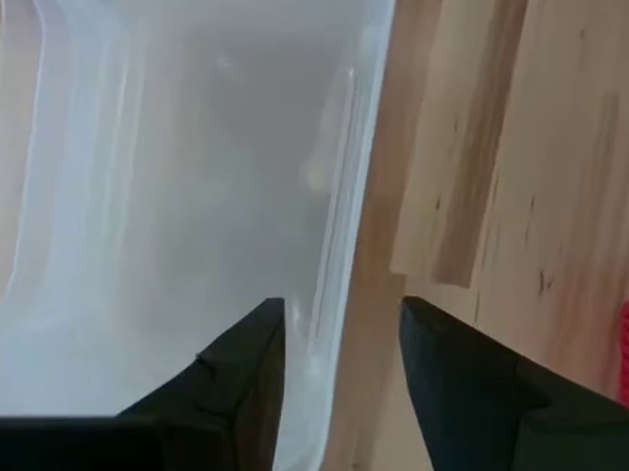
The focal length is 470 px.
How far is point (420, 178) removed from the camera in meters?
0.255

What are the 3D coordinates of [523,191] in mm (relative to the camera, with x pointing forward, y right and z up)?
(251, 110, 24)

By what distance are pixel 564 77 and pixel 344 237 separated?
0.142 meters

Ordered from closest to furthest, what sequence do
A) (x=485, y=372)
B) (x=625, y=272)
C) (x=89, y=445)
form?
(x=89, y=445), (x=485, y=372), (x=625, y=272)

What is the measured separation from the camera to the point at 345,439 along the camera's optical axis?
0.261 m

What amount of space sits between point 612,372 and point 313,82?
22.3 cm

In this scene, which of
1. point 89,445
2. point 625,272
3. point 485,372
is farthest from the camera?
point 625,272

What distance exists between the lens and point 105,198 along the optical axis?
26.6 cm

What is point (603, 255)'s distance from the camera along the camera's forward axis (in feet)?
0.819

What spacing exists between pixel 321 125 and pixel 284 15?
0.064 meters

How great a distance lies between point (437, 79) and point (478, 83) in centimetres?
2.1

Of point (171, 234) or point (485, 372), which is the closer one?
point (485, 372)

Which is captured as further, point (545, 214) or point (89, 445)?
point (545, 214)

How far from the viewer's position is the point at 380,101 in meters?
0.255

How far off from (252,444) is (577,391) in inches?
1.82

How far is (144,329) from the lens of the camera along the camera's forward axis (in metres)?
0.266

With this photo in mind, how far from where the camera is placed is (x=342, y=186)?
0.257m

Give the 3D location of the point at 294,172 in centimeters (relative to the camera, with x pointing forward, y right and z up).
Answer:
(25.9, -1.1, 3.5)

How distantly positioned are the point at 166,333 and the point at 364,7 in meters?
0.210

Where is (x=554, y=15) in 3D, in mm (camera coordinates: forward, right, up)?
(248, 125, 116)

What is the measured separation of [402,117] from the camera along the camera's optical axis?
0.835ft

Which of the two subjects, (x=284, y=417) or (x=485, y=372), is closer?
(x=485, y=372)

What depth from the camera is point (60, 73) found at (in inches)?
10.46
